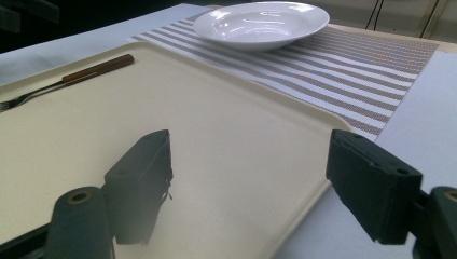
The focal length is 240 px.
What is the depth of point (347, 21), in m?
1.324
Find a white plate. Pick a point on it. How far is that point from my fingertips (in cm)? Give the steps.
Where the fingertips would meet: at (246, 143), depth: about 11.2 cm
White plate: at (254, 26), depth: about 42.6 cm
Forward = object depth - fingertip depth = 42.6 - 11.2 = 31.4 cm
Right of the fingertips: about 4.0 cm
Down from the fingertips: about -19.4 cm
Straight-line distance = sqrt(forward^2 + right^2 + down^2) = sqrt(31.4^2 + 4.0^2 + (-19.4)^2) = 37.1 cm
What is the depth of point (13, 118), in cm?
26.1
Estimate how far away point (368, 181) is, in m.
0.074
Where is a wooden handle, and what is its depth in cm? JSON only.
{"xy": [126, 59], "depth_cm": 34.4}
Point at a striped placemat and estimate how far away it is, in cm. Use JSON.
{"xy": [349, 72], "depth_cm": 28.7}
